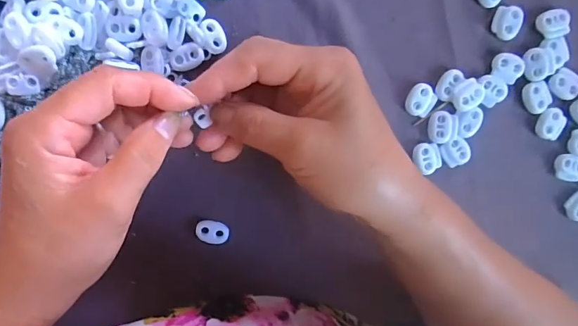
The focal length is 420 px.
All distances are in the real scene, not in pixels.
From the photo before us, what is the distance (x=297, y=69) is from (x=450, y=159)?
0.495ft

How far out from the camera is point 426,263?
0.809 feet

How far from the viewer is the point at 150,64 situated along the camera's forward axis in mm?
262

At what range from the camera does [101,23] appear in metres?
0.256

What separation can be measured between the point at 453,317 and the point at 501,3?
215mm

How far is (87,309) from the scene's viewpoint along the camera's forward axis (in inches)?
10.69

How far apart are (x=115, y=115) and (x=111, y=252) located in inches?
3.05

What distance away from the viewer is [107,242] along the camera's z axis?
0.188 meters

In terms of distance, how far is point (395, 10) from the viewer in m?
0.298

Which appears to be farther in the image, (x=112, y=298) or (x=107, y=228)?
(x=112, y=298)

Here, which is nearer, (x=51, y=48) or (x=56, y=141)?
(x=56, y=141)

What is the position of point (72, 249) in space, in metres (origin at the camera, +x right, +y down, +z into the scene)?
(-0.095, 0.038, 0.175)

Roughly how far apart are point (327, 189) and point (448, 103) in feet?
0.453

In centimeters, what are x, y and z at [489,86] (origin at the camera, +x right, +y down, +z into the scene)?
(13.7, -5.2, 30.6)

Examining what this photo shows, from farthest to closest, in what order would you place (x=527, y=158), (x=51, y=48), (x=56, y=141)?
(x=527, y=158), (x=51, y=48), (x=56, y=141)

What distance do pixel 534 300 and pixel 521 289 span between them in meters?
0.011

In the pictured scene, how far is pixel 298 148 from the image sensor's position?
209 mm

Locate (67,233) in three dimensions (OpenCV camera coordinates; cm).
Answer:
(-9.6, 3.0, 17.3)

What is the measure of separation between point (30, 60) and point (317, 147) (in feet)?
0.588

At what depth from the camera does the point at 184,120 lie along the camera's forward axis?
22.1 cm

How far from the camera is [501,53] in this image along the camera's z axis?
310mm

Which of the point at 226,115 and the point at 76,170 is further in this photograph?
the point at 226,115

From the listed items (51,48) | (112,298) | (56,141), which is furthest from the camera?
(112,298)
